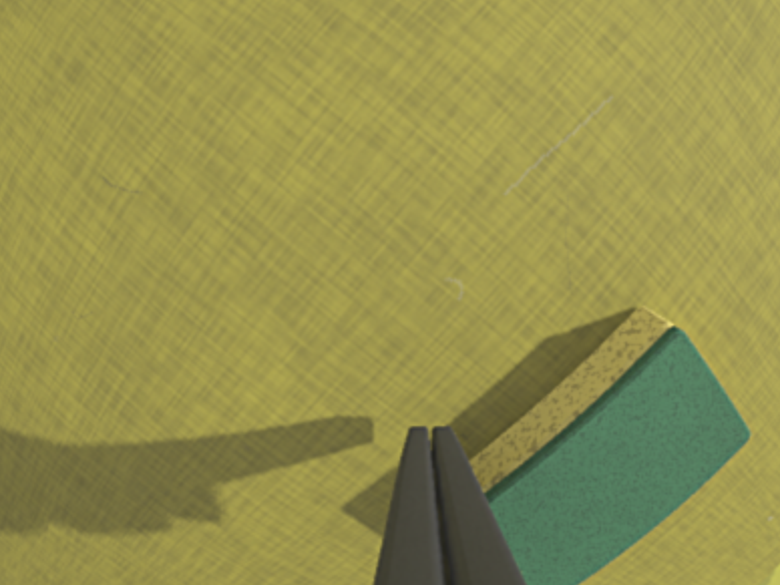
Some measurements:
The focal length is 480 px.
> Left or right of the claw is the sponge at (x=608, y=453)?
That's right.
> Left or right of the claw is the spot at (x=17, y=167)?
That's left.
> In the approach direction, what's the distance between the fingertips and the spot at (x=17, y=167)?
The spot at (x=17, y=167) is 1.8 cm ahead.
